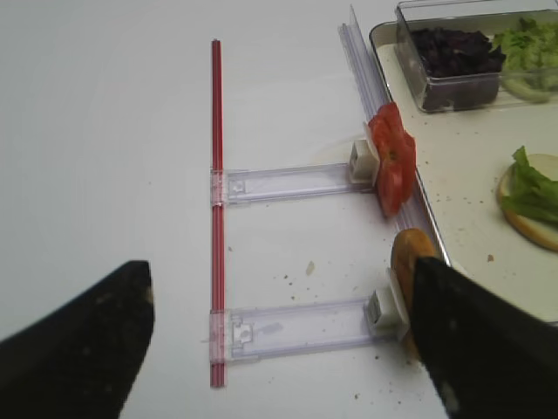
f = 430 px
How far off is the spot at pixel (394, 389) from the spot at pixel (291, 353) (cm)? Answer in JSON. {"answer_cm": 7.7}
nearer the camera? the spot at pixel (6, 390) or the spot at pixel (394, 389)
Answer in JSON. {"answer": "spot at pixel (6, 390)"}
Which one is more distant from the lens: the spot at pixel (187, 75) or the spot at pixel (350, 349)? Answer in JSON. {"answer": "spot at pixel (187, 75)"}
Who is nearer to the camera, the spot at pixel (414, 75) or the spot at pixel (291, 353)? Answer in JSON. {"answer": "spot at pixel (291, 353)"}
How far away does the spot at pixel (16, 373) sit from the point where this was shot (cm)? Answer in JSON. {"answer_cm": 6.5}
